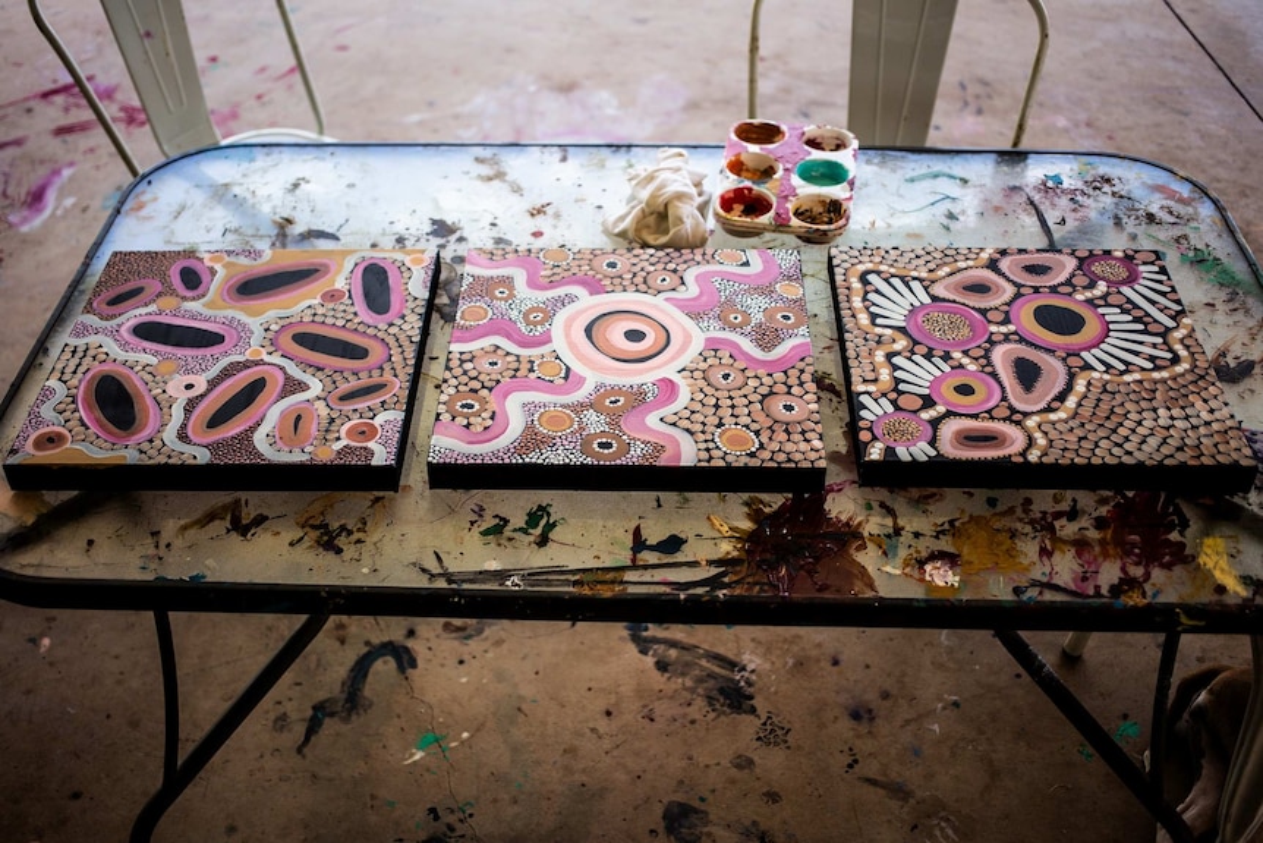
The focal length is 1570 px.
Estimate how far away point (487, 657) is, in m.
1.811
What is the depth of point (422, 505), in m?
1.298
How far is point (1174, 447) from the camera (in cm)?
127.5
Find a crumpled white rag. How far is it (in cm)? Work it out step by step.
Pixel: (664, 205)
Endpoints: (632, 241), (696, 170)
Apparent size = √((696 − 632)² + (241 − 170)²) = 96 px
True size ≈ 9.2 cm
Depth = focal length × true size / apparent size = 1570 × 9.2 / 96 = 150.5 cm
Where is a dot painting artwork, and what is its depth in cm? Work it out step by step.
Pixel: (629, 373)
Endpoints: (444, 376), (810, 370)
Apparent size = √((810 − 444)² + (376 − 370)²) = 366 px
True size ≈ 31.2 cm
Depth = focal length × true size / apparent size = 1570 × 31.2 / 366 = 133.8 cm
